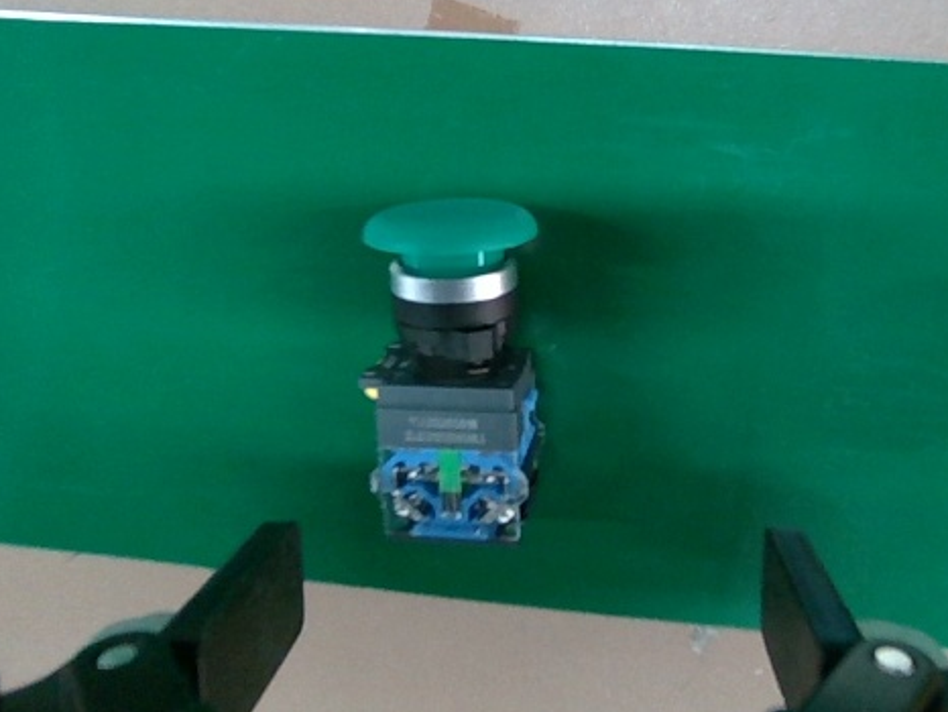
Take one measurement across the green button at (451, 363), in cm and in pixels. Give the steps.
Physical size ≈ 7.8 cm
Endpoints: (451, 200), (451, 540)
Apparent size = 540 − 200 = 340 px
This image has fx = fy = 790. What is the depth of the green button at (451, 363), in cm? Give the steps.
Depth = focal length × physical size / apparent size = 790 × 7.8 / 340 = 18.1 cm
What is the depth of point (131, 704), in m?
0.096
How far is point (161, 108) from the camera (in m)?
0.197
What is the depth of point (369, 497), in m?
0.212
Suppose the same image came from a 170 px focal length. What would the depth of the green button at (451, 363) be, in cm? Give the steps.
Depth = focal length × physical size / apparent size = 170 × 7.8 / 340 = 3.9 cm
